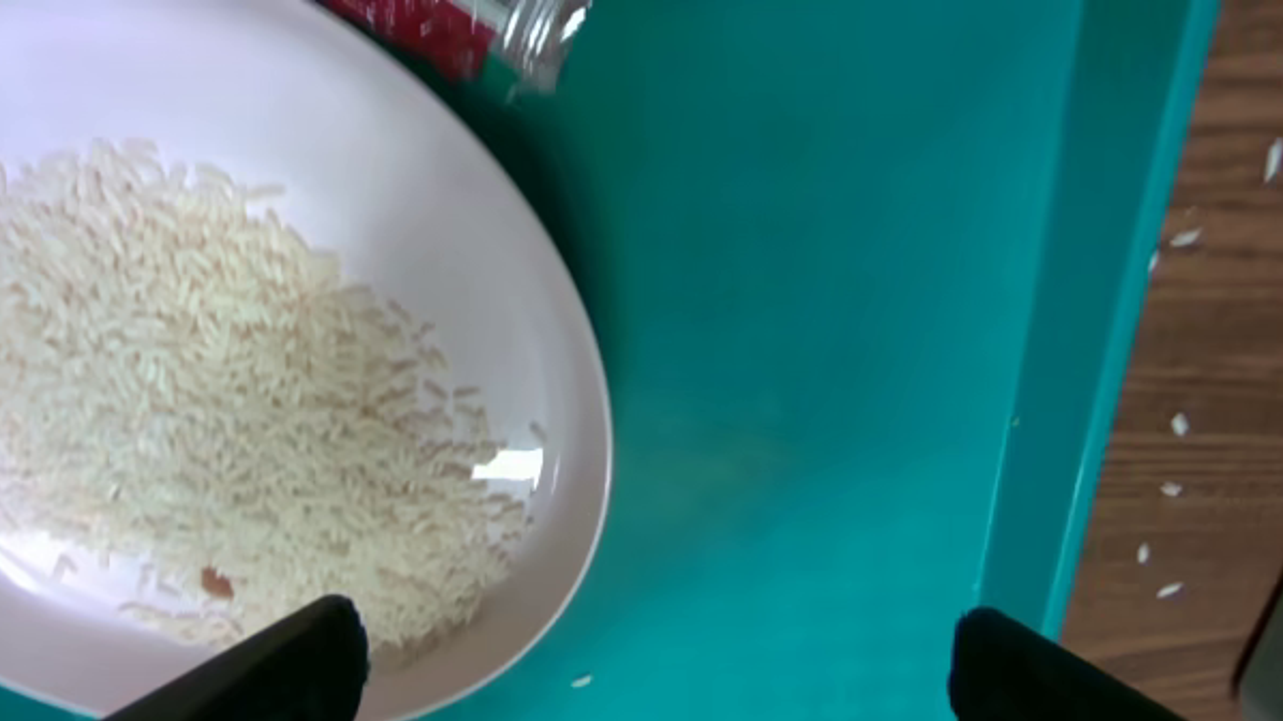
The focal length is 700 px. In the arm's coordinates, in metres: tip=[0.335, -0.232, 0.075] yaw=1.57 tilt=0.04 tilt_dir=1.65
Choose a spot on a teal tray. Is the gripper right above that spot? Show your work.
Teal tray: at (846, 183)
Going straight down, the gripper lands at: (644, 386)
Error right in the image ~ 0.042 m
Error up in the image ~ 0.047 m
Image right, in the arm's axes = (cos(yaw), sin(yaw)) = (cos(1.57), sin(1.57)) = (0.001, 1.000)
Image up, in the arm's axes = (-sin(yaw), cos(yaw)) = (-1.000, 0.001)
Move = error right * image right + error up * image up = 0.042 * (0.001, 1.000) + 0.047 * (-1.000, 0.001) = (-0.047, 0.042) m
Target = tip + move = (0.335, -0.232) + (-0.047, 0.042) = (0.288, -0.190) m
Distance to move = sqrt((-0.047)**2 + 0.042**2) = 0.063 m
Lined up (within 0.02 m)? 0.063 >= 0.02, so no
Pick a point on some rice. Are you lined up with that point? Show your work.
Rice: at (209, 438)
Going straight down, the gripper lands at: (644, 386)
Error right in the image ~ -0.097 m
Error up in the image ~ -0.007 m
Image right, in the arm's axes = (cos(yaw), sin(yaw)) = (cos(1.57), sin(1.57)) = (0.001, 1.000)
Image up, in the arm's axes = (-sin(yaw), cos(yaw)) = (-1.000, 0.001)
Move = error right * image right + error up * image up = -0.097 * (0.001, 1.000) + (-0.007) * (-1.000, 0.001) = (0.007, -0.097) m
Target = tip + move = (0.335, -0.232) + (0.007, -0.097) = (0.342, -0.329) m
Distance to move = sqrt(0.007**2 + (-0.097)**2) = 0.097 m
Lined up (within 0.02 m)? 0.097 >= 0.02, so no
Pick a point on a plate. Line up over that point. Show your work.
Plate: at (260, 93)
Going straight down, the gripper lands at: (644, 386)
Error right in the image ~ -0.071 m
Error up in the image ~ 0.064 m
Image right, in the arm's axes = (cos(yaw), sin(yaw)) = (cos(1.57), sin(1.57)) = (0.001, 1.000)
Image up, in the arm's axes = (-sin(yaw), cos(yaw)) = (-1.000, 0.001)
Move = error right * image right + error up * image up = -0.071 * (0.001, 1.000) + 0.064 * (-1.000, 0.001) = (-0.064, -0.071) m
Target = tip + move = (0.335, -0.232) + (-0.064, -0.071) = (0.271, -0.303) m
Distance to move = sqrt((-0.064)**2 + (-0.071)**2) = 0.096 m
Already lined up (within 0.02 m)? 0.096 >= 0.02, so no
